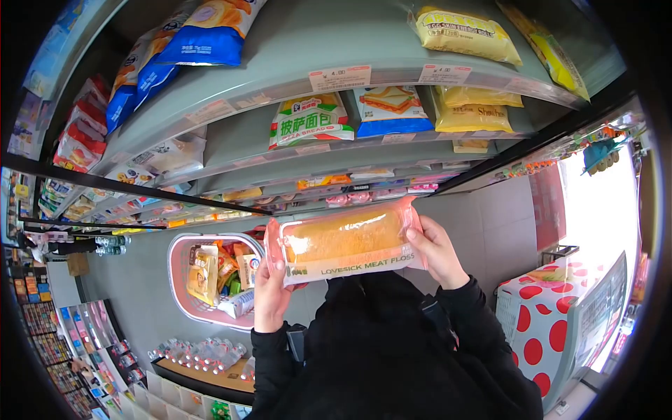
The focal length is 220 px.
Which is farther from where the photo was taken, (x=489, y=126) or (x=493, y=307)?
(x=493, y=307)

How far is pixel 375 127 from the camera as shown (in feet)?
1.039

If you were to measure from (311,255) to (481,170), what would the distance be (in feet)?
2.327

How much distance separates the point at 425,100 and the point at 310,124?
0.219 meters

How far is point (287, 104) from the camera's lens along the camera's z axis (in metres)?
0.343

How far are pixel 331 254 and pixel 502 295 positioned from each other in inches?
55.77

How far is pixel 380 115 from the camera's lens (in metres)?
0.303

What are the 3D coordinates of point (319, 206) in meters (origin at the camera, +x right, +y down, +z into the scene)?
(-0.047, 0.010, 1.142)

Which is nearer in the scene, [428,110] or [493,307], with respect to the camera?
[428,110]

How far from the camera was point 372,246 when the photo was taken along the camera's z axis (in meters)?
0.294

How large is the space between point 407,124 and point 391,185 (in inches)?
24.13

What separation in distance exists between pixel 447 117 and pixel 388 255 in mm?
241

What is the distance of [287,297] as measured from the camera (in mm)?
350

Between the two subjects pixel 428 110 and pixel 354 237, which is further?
pixel 428 110

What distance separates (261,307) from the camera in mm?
307

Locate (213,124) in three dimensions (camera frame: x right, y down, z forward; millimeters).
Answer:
(-235, -165, 374)

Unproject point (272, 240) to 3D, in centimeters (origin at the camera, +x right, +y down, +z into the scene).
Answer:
(-9.0, 5.7, 33.3)

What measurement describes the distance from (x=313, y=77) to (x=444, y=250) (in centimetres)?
27.3

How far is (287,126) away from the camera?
340 millimetres

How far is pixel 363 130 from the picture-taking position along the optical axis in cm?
31.9

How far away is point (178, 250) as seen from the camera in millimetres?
649
